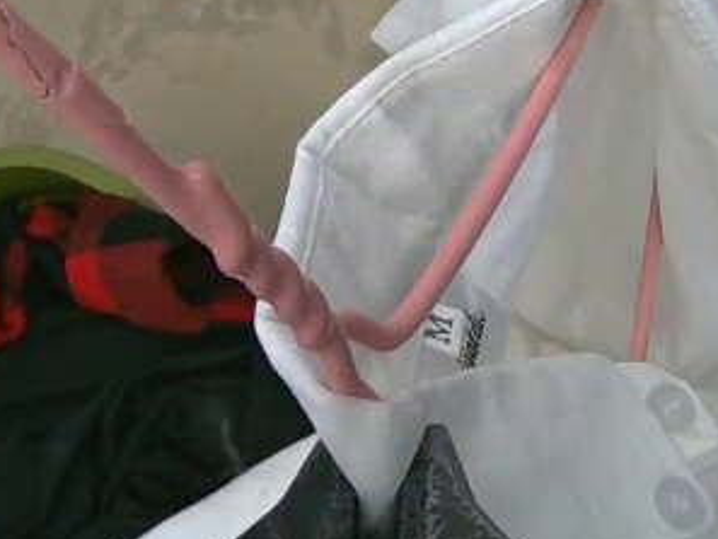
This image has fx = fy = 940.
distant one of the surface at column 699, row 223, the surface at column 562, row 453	the surface at column 699, row 223
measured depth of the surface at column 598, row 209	20.2 cm
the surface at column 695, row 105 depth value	18.9 cm
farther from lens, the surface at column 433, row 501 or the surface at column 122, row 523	the surface at column 122, row 523
